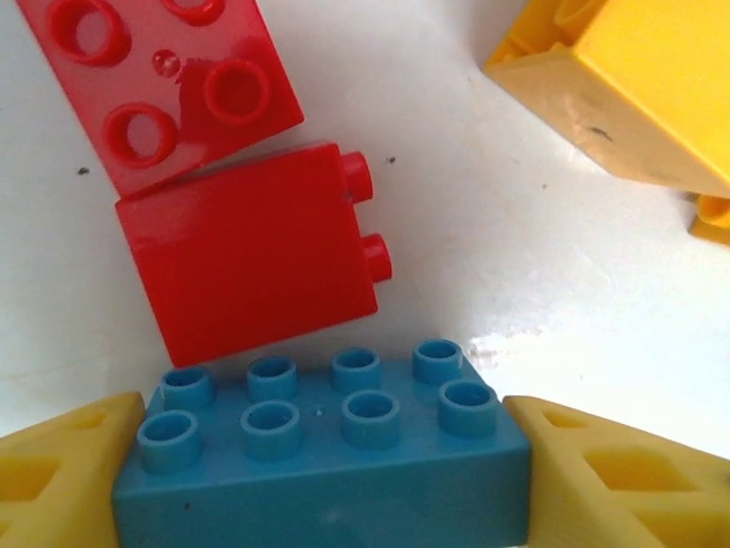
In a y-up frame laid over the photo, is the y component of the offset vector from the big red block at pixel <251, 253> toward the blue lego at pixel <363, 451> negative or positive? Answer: negative
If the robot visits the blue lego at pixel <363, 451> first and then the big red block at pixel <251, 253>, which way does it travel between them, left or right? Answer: left
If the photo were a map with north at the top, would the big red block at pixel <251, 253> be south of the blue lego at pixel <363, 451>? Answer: no
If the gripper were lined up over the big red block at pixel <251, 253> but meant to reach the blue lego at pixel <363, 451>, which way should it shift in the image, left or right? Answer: right
